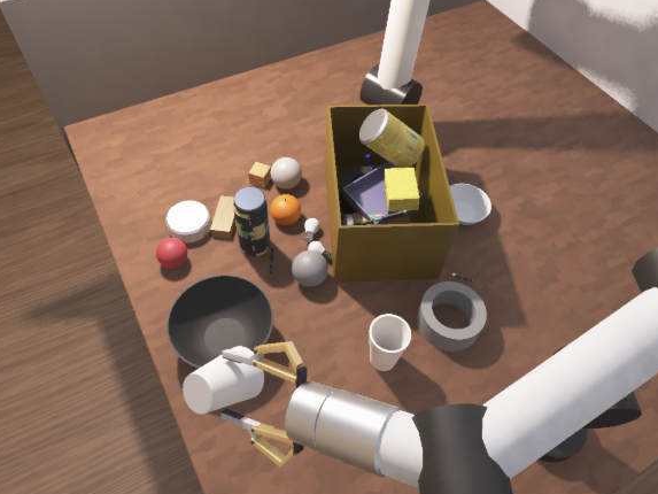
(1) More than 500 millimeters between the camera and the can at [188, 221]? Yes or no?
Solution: Yes
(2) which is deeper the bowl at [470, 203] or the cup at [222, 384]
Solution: The bowl
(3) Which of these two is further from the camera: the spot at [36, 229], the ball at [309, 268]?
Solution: The spot at [36, 229]
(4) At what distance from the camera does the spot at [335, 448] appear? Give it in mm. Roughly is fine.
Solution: 547 millimeters
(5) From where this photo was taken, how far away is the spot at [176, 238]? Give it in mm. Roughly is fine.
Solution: 1037 millimeters
